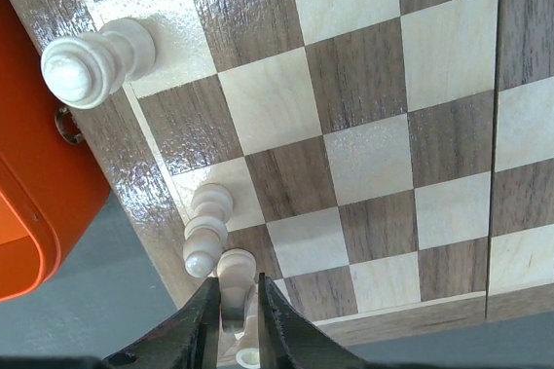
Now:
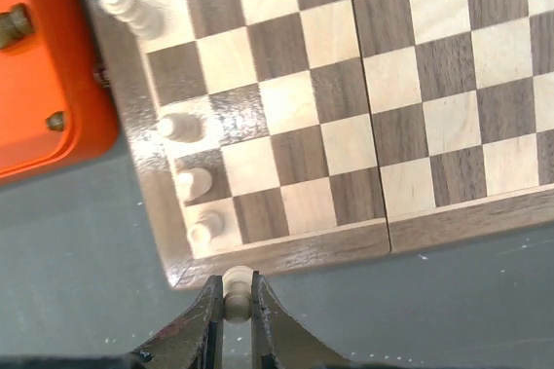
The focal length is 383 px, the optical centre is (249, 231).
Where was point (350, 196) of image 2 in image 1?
[444, 270]
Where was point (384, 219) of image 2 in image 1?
[483, 292]
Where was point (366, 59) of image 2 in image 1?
[504, 92]
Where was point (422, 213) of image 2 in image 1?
[535, 284]
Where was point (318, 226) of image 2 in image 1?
[396, 302]
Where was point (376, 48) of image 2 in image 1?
[525, 72]
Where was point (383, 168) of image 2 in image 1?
[495, 239]
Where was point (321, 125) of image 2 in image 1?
[416, 189]
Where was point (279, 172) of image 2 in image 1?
[350, 249]
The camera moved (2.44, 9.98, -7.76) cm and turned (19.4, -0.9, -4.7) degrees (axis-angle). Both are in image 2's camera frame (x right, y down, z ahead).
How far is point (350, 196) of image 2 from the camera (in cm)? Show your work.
Match in image 1: (444, 270)
Lens distortion: small
With the camera's turn undone = (444, 270) rotated by (-19.4, 0.9, 4.7) degrees = (463, 431)
Parallax in y = 431 − 196 = 235 px
Pixels from centre = 431 − 231 = 200 px
Depth = (focal length × move down − pixels from centre × move ahead) / parallax = (383 × 9.98 − 200 × (-7.76)) / 235 = (3822.34 − (-1552)) / 235 = 5374.34 / 235 = 22.9 cm
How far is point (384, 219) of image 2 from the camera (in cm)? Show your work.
Match in image 1: (483, 292)
Lens distortion: small
With the camera's turn undone = (483, 292) rotated by (-19.4, 0.9, 4.7) degrees = (511, 463)
Parallax in y = 463 − 219 = 244 px
Pixels from centre = 463 − 231 = 232 px
Depth = (focal length × move down − pixels from centre × move ahead) / parallax = (383 × 9.98 − 232 × (-7.76)) / 244 = (3822.34 − (-1800.32)) / 244 = 5622.66 / 244 = 23.0 cm
